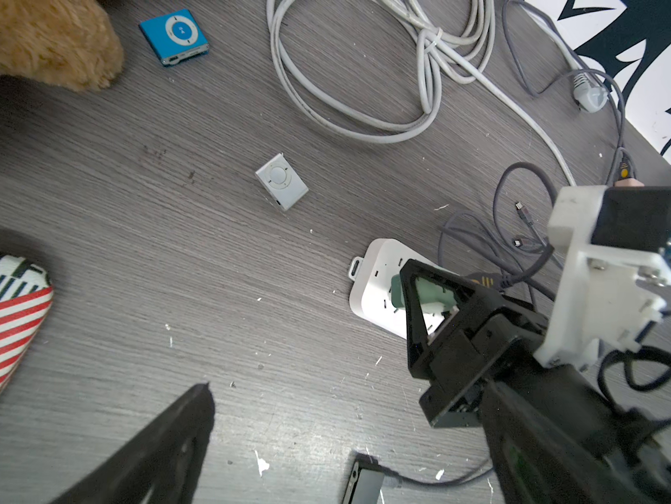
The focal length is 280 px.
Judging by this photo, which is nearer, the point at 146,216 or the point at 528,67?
the point at 146,216

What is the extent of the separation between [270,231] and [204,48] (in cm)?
14.9

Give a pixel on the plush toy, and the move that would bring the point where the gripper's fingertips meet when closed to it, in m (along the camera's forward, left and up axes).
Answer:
(20, 38), offset (0.062, 0.180, 0.159)

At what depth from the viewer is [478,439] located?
0.323m

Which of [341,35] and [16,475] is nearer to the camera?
[16,475]

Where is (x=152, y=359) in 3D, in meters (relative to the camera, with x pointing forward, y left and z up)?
(0.212, 0.134, -0.073)

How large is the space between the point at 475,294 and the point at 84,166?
0.269m

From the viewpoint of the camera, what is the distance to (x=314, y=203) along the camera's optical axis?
0.263 m

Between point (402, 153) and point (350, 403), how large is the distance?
24.4 centimetres

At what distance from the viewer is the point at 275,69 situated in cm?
25.4

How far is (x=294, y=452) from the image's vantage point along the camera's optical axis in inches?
9.72

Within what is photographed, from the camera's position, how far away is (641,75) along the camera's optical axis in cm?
45.1

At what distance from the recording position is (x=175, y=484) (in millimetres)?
83

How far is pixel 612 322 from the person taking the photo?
126mm

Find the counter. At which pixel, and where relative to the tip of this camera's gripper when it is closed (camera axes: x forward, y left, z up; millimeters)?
[150, 244], offset (118, 141, 53)

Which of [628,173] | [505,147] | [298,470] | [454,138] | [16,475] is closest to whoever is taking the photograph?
[16,475]

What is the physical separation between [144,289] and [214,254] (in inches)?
2.07

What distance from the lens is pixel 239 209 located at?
238mm

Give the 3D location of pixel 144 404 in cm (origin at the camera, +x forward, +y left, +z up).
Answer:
(21.0, 13.7, -10.2)
